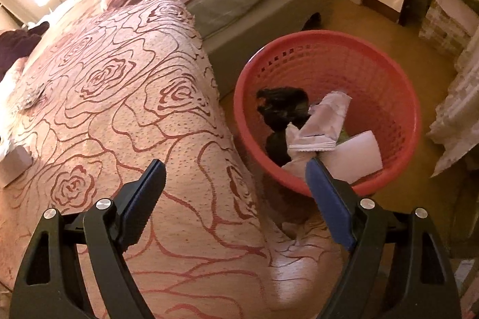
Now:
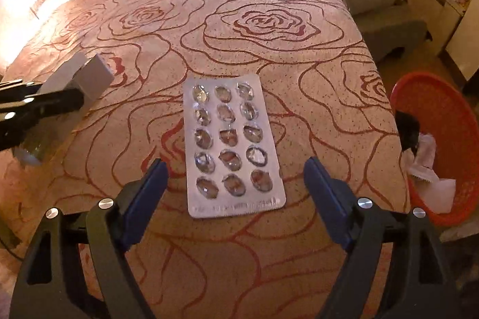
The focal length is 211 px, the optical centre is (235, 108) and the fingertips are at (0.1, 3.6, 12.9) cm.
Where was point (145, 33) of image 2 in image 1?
[39, 121]
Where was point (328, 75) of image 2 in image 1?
[133, 104]
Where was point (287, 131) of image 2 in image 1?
[103, 165]
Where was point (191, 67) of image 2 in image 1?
[58, 138]
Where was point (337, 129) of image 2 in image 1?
[135, 151]
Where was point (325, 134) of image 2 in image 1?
[127, 158]
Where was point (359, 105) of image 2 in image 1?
[154, 121]
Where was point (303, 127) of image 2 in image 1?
[112, 158]
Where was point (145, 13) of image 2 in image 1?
[38, 103]
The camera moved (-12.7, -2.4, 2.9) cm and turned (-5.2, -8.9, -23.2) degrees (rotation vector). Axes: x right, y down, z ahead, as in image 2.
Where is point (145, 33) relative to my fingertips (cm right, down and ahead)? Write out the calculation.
Match in image 1: (39, 121)
Lens distortion: too large to triangulate
Depth by eye: about 20.2 cm
Right of the camera: about -9.7 cm
Down from the camera: about -8.0 cm
Offset = (right, down, depth) - fingertips = (-9.7, -8.0, 20.2) - (0.1, 3.6, 12.9) = (-9.8, -11.6, 7.3) cm
If I closed now, would that point be between the fingertips? no
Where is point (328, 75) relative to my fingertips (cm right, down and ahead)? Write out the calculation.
Match in image 1: (133, 104)
Lens distortion: too large to triangulate
Depth by eye: about 15.4 cm
Right of the camera: about 7.4 cm
Down from the camera: about -2.5 cm
Offset = (right, down, depth) - fingertips = (7.4, -2.5, 15.4) - (0.1, 3.6, 12.9) = (7.3, -6.1, 2.5) cm
If I closed now, would that point be between the fingertips? no
